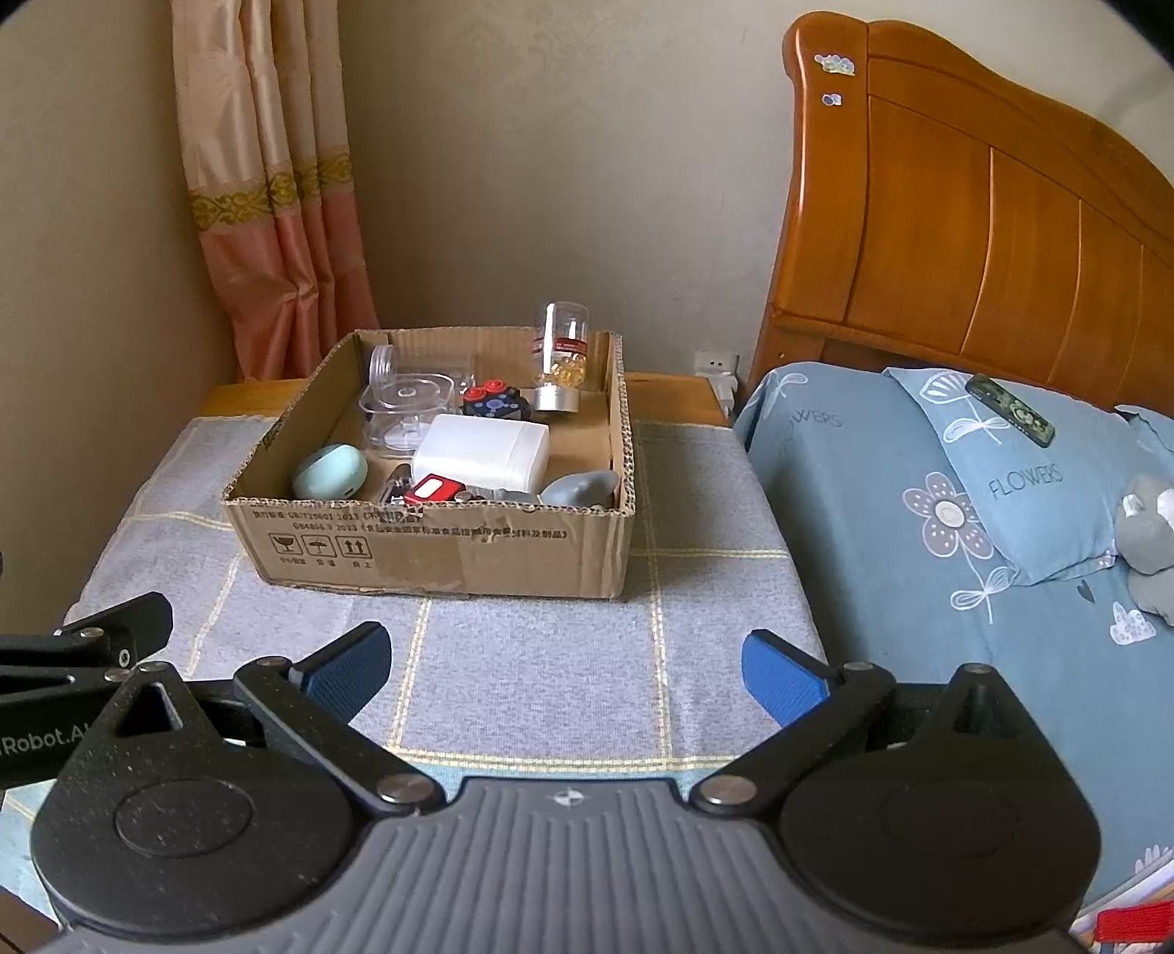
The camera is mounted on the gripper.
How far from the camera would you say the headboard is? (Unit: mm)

652 millimetres

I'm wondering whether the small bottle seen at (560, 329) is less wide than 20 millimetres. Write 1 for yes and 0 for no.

0

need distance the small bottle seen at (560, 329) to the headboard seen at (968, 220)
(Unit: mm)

777 millimetres

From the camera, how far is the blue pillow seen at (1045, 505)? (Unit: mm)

508 millimetres

